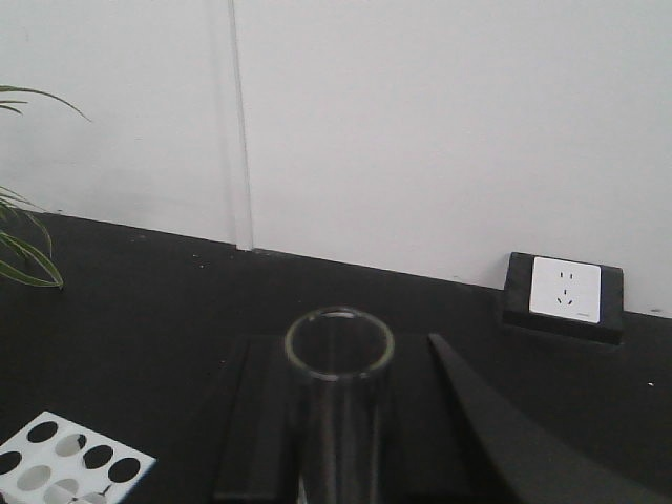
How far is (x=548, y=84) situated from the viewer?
651mm

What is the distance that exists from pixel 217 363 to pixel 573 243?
0.505m

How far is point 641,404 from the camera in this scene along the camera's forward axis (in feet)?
1.921

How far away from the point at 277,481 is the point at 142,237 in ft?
3.050

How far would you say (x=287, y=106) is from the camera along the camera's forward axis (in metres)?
0.773

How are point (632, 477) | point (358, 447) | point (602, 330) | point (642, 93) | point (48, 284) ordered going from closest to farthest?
point (358, 447) → point (632, 477) → point (642, 93) → point (602, 330) → point (48, 284)

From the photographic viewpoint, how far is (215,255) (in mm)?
880

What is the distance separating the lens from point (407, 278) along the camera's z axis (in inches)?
32.15

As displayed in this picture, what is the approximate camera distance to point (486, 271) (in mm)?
787

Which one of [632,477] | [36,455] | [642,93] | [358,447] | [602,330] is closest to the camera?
[358,447]

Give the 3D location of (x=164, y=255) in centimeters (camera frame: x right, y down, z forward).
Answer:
(-29.1, 3.5, 88.0)

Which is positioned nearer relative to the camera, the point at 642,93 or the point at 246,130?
the point at 642,93

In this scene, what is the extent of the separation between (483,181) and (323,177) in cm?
23.9

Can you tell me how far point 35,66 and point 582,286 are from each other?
0.927 m

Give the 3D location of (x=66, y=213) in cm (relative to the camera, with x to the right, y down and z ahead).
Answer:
(-52.2, -4.1, 101.3)

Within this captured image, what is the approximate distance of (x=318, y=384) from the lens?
0.084 metres

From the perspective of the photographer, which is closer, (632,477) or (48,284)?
(632,477)

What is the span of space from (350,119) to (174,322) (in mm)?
378

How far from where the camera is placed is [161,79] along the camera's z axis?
81.8 centimetres

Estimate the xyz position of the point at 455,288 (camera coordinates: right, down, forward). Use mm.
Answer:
(182, 82, 796)

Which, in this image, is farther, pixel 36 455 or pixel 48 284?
pixel 48 284

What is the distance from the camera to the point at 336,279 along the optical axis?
2.666ft

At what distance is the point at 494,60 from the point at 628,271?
0.343 meters
